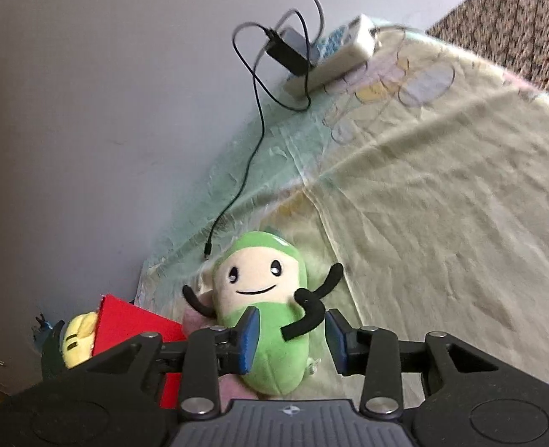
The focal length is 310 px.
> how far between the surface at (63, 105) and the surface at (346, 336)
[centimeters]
69.2 cm.
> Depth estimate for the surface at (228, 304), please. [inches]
8.6 in.
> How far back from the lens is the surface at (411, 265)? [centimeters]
19.5 cm.
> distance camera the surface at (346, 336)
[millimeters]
96 mm.
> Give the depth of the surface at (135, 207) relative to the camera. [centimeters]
70.6 cm.
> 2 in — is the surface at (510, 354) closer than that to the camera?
No.
